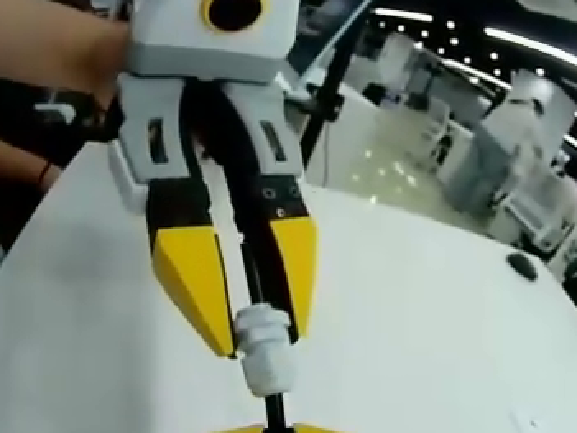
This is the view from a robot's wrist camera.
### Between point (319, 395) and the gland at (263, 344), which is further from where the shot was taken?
Point (319, 395)

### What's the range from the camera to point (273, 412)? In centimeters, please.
10.2 centimeters

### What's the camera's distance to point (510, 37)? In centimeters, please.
423.6 centimeters

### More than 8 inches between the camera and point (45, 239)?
Yes

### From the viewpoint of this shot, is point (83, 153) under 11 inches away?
No

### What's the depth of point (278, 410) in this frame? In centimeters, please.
10.3 centimeters

